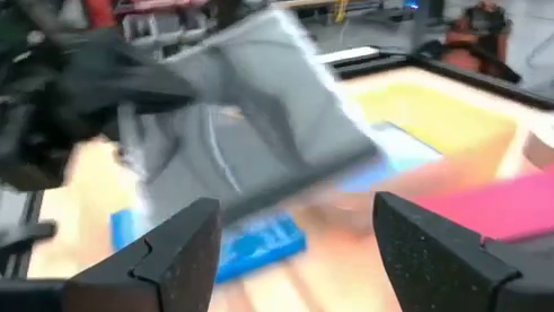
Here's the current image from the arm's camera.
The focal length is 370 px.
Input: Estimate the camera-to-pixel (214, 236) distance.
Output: Approx. 93 mm
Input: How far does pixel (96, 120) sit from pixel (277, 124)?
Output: Approx. 132 mm
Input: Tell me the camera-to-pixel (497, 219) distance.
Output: Approx. 330 mm
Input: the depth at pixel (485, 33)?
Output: Approx. 2569 mm
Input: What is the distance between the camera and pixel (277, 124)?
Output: Approx. 213 mm
